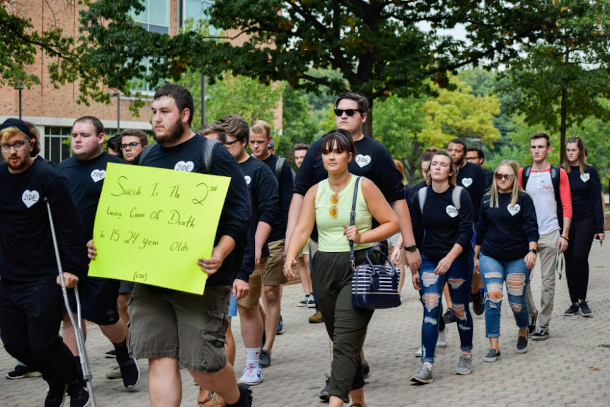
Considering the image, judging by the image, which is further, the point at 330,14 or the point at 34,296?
the point at 330,14

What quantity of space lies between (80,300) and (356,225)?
2.40 m

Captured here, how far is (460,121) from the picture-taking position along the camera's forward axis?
6444 cm

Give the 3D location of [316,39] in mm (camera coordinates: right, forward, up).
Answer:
(281, 20672, 4024)

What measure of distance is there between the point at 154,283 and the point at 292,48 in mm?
17023

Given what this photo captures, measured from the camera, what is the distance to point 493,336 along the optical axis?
7.91 m

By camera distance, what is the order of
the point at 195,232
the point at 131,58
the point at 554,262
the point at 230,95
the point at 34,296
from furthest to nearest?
the point at 230,95
the point at 131,58
the point at 554,262
the point at 34,296
the point at 195,232

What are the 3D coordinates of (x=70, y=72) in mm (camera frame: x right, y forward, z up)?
(-5641, 20203, 3156)

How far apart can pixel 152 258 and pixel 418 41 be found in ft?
59.2

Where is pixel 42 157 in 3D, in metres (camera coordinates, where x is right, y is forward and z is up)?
(-1.82, 5.82, 0.32)

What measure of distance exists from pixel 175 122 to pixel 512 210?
453cm

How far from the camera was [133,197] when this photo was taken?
4488mm

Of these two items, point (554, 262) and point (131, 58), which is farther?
point (131, 58)

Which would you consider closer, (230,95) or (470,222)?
(470,222)

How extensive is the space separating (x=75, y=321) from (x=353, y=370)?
1795 millimetres

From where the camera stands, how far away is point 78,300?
18.0 feet

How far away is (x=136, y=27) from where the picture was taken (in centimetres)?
2044

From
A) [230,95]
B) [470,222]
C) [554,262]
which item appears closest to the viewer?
[470,222]

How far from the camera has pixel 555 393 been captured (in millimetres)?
6504

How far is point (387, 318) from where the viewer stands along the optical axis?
10.6m

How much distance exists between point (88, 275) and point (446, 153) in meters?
3.95

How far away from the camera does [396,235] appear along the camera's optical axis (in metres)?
13.1

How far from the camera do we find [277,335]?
9.41m
